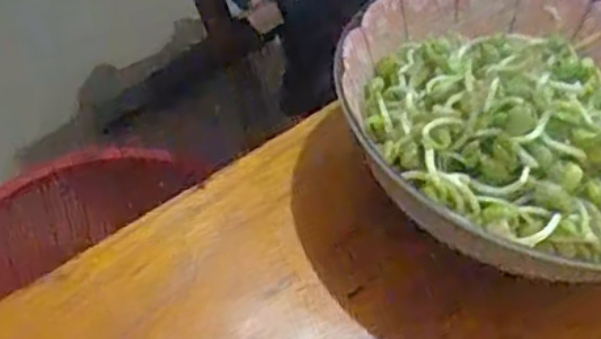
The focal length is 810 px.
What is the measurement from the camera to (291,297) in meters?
0.327

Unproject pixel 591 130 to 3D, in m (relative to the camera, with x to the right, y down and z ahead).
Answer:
(0.113, -0.015, 0.341)

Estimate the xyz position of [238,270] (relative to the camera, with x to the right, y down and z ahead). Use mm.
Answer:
(-25, 41, 328)

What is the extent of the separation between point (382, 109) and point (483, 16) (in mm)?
94

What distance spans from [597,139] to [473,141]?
0.158 ft

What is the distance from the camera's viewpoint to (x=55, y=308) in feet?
0.975

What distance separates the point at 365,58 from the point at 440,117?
0.052 m

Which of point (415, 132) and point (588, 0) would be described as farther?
point (588, 0)

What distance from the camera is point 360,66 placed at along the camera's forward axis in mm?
367

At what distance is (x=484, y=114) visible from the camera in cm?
33.8

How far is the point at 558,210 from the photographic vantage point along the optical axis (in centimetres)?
32.7

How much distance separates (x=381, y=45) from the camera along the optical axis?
38.4 centimetres

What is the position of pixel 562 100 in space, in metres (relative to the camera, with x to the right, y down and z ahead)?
(0.102, -0.027, 0.342)

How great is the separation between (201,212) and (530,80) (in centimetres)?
14.1

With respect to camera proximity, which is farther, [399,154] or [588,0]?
[588,0]

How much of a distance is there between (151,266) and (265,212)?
57 mm

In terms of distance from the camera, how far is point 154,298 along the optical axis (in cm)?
31.1

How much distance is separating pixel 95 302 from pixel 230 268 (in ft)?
0.186

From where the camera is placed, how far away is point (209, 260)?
12.90 inches

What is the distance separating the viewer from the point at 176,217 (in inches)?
13.24
